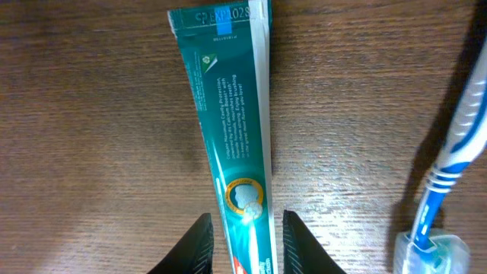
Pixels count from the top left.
The toothpaste tube sideways from the fingers: how far? (in mm) Answer in a sentence. -> The lateral offset of the toothpaste tube from the gripper fingertips is 6mm to the left.
How far off is the toothbrush at (464, 144) from the hand's fingertips? (in mm) Answer in a sentence. -> Measured at the fingertips, my distance to the toothbrush at (464, 144) is 87mm.
Give the up/down error between the gripper's forward axis and the toothpaste tube, measured in the wrist camera view. (in mm) Answer in a sentence. -> Measured in the wrist cam image, the toothpaste tube's vertical distance from the end effector's aim line is 69mm up.
